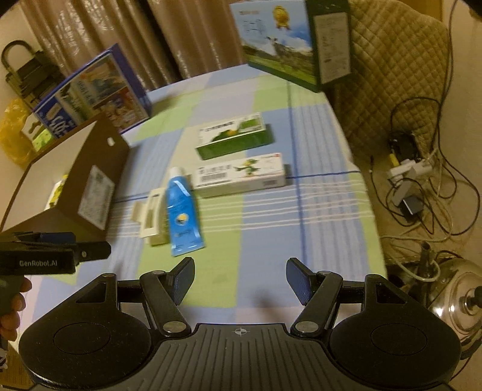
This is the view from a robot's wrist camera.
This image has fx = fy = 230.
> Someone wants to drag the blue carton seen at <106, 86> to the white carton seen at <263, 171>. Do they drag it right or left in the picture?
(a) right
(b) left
(a)
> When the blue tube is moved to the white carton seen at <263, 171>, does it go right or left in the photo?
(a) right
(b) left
(a)
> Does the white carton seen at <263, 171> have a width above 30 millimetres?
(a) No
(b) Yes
(b)
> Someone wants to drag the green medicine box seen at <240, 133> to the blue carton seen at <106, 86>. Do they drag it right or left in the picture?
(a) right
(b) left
(b)
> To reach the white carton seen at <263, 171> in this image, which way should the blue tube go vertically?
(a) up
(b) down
(a)
